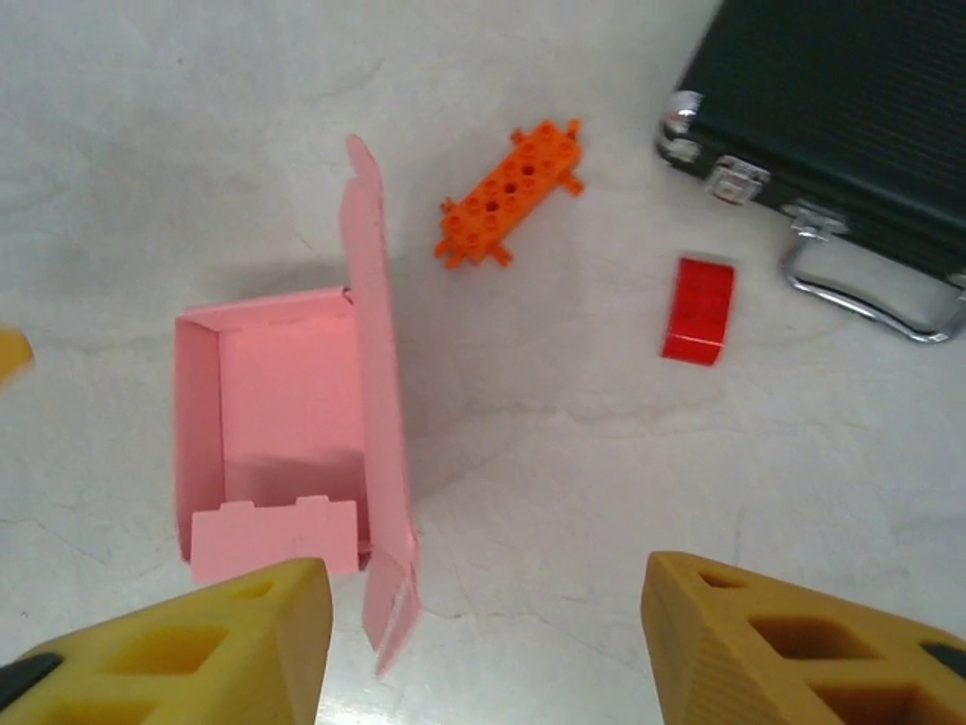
How far is the small red block at <698, 310> from the end effector fingertips?
Options: 167 mm | 287 mm
287 mm
Which way should the end effector shift to line up with the box at <287, 408>, left or right?
Options: right | left
left
You're looking through the wrist camera. How would you move to aim straight at the orange toy at <510, 192>? Use mm.
19 mm to the right and 5 mm up
how far ahead along the gripper direction is the box at <287, 408>
Options: 26 mm | 261 mm | 122 mm | 57 mm
261 mm
My fingers vs the black case at <846, 121>: how far apart, left to right?
Options: 187 mm to the right | 187 mm to the left
187 mm to the right
How far in front of the end effector tip, along its axis, is the orange toy at <510, 192>?
Options: 157 mm | 620 mm | 312 mm
312 mm
remaining end effector advance to the black case at <846, 121>?
Options: 54 mm | 91 mm | 258 mm | 153 mm
258 mm
According to the camera on the gripper, do we move up or down to point at the black case at <846, 121>?
Options: down | up
up
